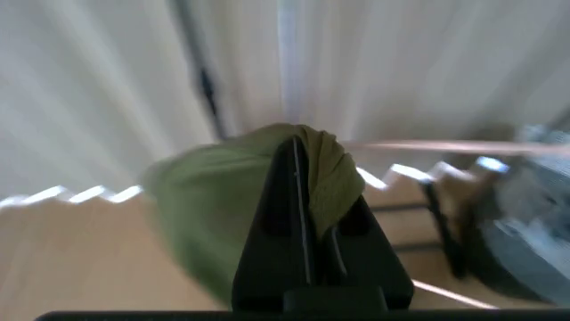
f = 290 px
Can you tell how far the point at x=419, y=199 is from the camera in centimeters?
about 120.1cm
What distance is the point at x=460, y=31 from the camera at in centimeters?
about 70.4cm
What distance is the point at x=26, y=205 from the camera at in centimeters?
about 124.4cm
